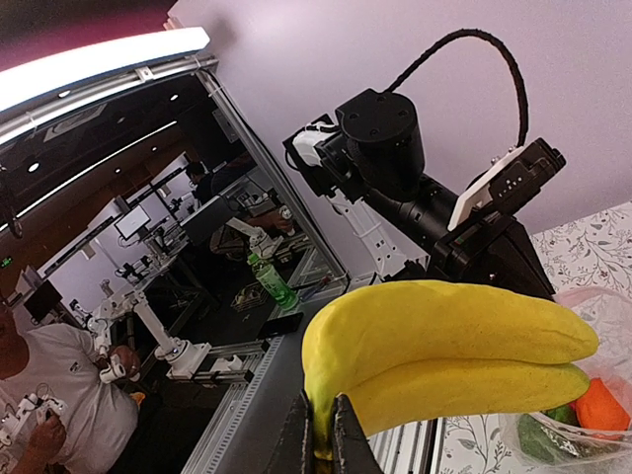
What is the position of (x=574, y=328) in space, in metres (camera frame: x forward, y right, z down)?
(0.132, 0.131, 0.048)

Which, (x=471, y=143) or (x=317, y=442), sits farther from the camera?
(x=471, y=143)

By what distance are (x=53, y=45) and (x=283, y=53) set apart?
0.57m

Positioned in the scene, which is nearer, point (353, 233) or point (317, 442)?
point (317, 442)

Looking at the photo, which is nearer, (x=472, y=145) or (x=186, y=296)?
(x=472, y=145)

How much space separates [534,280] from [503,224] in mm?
49

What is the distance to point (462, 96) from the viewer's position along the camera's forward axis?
0.62 meters

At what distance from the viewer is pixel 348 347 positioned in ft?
0.36

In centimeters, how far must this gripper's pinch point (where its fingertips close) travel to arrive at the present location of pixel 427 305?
6.1

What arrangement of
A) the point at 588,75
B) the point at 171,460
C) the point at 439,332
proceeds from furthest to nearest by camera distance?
the point at 171,460
the point at 588,75
the point at 439,332

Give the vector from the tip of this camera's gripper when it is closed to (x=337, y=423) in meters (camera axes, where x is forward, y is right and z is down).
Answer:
(-0.018, 0.004, -0.005)

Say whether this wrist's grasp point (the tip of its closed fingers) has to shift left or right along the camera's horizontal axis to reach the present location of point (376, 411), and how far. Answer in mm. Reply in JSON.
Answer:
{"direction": "right", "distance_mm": 21}

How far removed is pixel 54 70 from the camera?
350mm

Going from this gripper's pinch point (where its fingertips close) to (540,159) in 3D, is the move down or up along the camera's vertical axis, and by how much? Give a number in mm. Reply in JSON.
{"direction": "up", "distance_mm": 97}

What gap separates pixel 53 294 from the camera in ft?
7.68

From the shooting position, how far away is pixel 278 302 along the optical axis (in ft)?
3.42

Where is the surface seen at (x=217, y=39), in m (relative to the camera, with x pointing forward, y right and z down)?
(0.715, -0.247, -0.486)

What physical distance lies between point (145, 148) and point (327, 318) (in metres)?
5.26

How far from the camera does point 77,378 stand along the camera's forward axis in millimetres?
777

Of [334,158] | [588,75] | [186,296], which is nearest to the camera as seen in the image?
[334,158]

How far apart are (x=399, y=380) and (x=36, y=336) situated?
1.11 meters

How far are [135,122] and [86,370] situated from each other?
4.44 metres

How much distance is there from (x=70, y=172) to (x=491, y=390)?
5.06m

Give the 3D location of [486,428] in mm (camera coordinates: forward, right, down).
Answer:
(402, 252, 288)

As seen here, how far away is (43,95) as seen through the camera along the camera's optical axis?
345mm

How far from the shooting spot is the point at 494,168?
0.618 feet

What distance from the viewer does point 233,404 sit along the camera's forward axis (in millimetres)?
786
